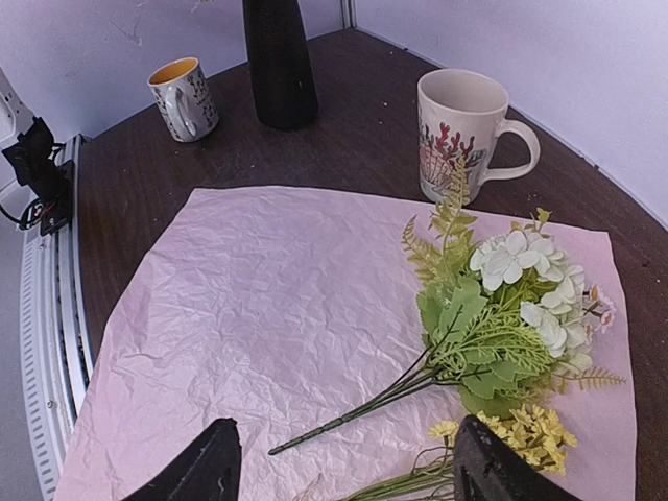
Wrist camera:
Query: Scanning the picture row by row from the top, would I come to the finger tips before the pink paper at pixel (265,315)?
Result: No
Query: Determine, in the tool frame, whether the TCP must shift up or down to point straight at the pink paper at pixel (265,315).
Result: Down
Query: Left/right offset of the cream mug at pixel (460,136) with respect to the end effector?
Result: 112 mm right
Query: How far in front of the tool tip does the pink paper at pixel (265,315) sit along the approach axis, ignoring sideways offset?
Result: About 218 mm
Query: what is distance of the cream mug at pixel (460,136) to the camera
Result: About 308 mm
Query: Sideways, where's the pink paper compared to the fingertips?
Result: 74 mm left
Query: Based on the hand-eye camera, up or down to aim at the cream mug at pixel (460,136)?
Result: Up
